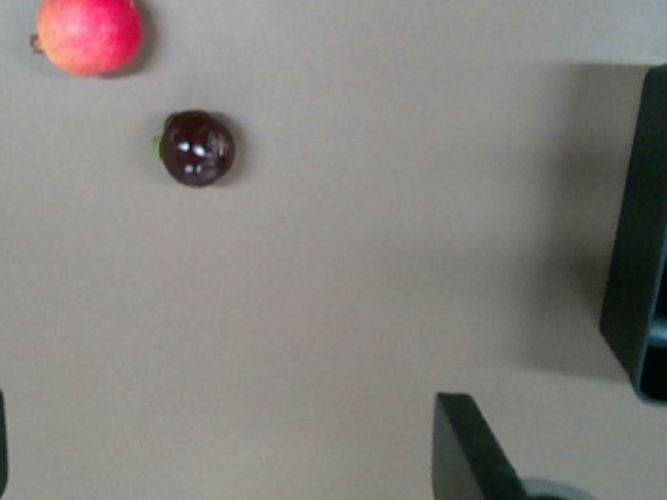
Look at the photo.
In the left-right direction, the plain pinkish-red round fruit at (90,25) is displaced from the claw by 12.0 centimeters left.
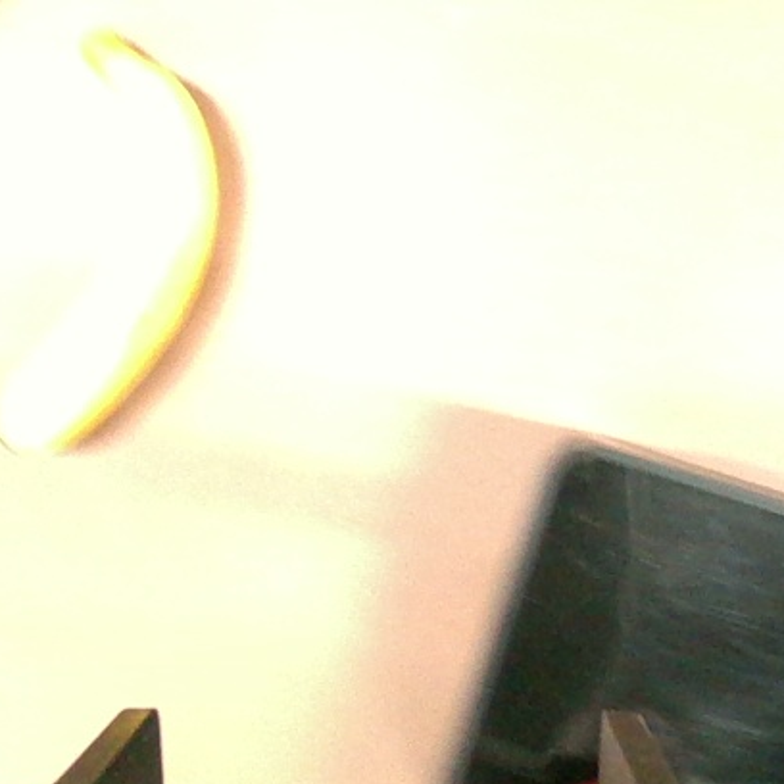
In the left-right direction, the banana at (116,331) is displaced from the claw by 13.2 centimeters left.
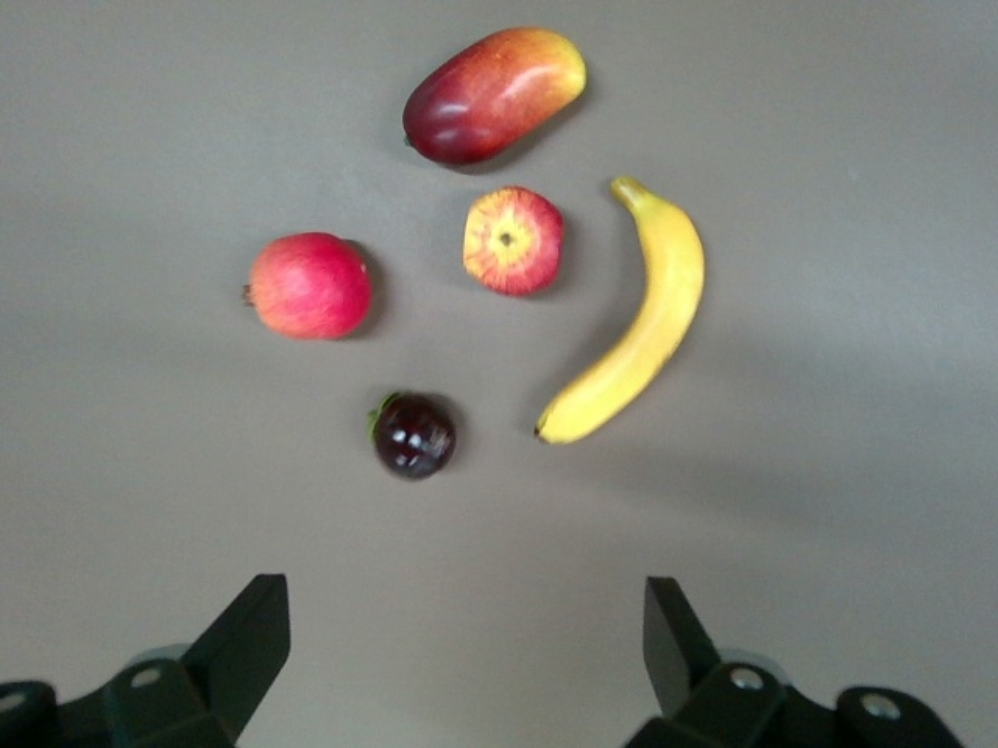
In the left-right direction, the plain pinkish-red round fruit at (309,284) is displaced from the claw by 11.6 centimeters left.
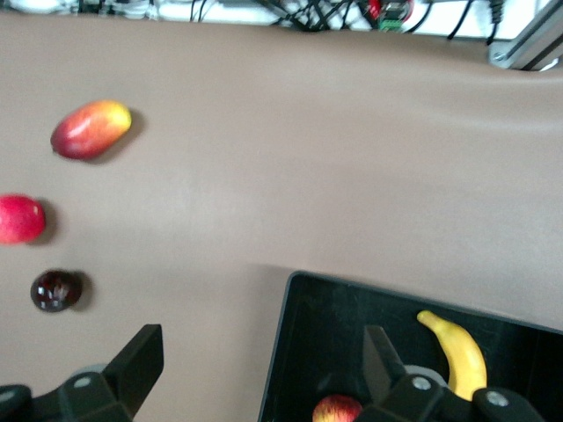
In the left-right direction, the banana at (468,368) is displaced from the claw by 22.2 centimeters right.
